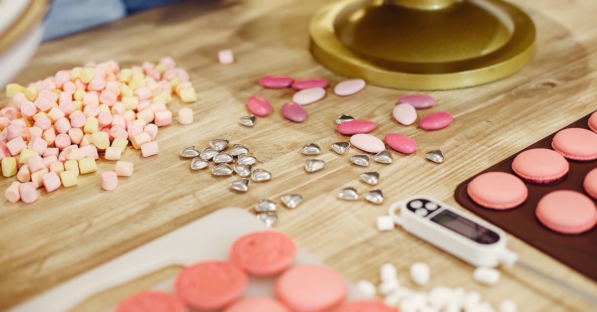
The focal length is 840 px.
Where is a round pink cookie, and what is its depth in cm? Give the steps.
Pixel: (211, 285)
Edges: (175, 288), (248, 281)
Size in pixels = sqrt((248 - 175)^2 + (288 - 281)^2) = 73 px
Actual size: about 4.1 cm
Depth = focal length * actual size / size in pixels = 840 * 4.1 / 73 = 47.2 cm
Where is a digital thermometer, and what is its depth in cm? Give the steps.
Pixel: (453, 231)
Edges: (393, 204), (516, 259)
Size in pixels = sqrt((516 - 393)^2 + (259 - 204)^2) = 135 px
Actual size: about 8.2 cm
Depth = focal length * actual size / size in pixels = 840 * 8.2 / 135 = 51.0 cm
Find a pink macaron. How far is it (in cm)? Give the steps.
Pixel: (497, 190)
Edges: (466, 188), (528, 192)
Size in pixels = sqrt((528 - 466)^2 + (192 - 188)^2) = 62 px
Actual size: about 3.9 cm
Depth = focal length * actual size / size in pixels = 840 * 3.9 / 62 = 52.8 cm
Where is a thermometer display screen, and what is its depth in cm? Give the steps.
Pixel: (465, 227)
Edges: (435, 215), (497, 240)
Size in pixels = sqrt((497 - 435)^2 + (240 - 215)^2) = 67 px
Actual size: about 4.1 cm
Depth = focal length * actual size / size in pixels = 840 * 4.1 / 67 = 51.4 cm
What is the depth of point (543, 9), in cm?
85.5
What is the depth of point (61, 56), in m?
0.79
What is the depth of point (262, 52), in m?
0.79
